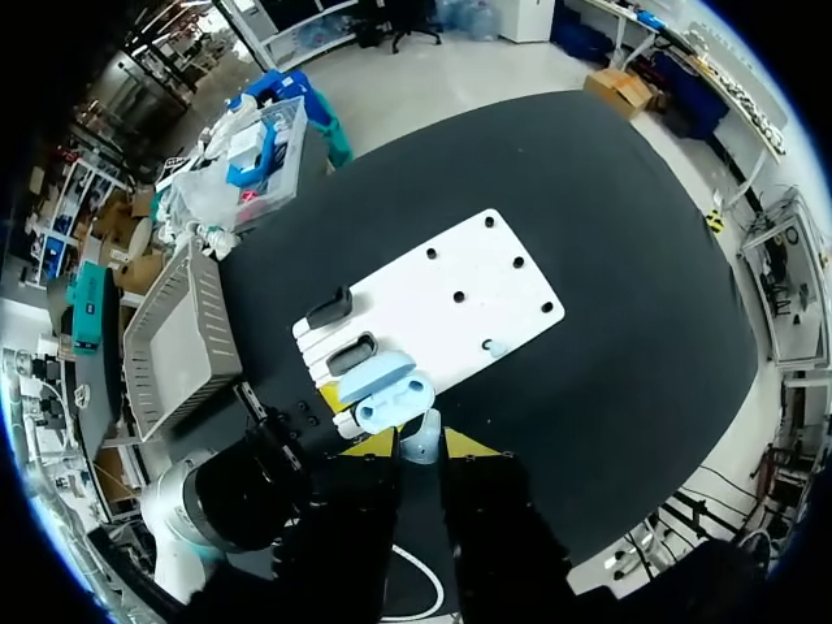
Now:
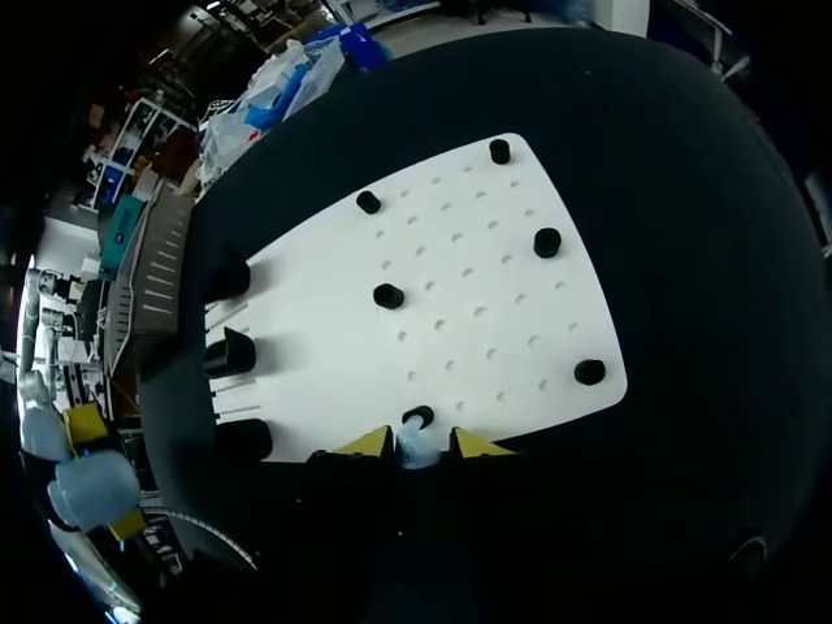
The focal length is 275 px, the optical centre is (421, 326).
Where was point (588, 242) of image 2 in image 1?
[533, 257]
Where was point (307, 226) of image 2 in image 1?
[389, 269]
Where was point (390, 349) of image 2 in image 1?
[464, 320]
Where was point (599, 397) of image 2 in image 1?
[554, 317]
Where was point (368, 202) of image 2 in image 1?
[431, 253]
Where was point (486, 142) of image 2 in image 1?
[480, 216]
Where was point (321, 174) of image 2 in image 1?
[380, 236]
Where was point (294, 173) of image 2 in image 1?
[353, 234]
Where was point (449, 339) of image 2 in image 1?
[489, 309]
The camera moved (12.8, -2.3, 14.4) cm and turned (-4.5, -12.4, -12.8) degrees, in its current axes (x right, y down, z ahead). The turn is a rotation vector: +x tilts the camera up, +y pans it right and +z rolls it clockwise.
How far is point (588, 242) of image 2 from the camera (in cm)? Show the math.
In image 1: (533, 257)
Lens distortion: too large to triangulate
Estimated depth ≈ 11.7 cm
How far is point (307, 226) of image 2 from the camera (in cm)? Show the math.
In image 1: (389, 269)
Lens distortion: too large to triangulate
Estimated depth ≈ 16.9 cm
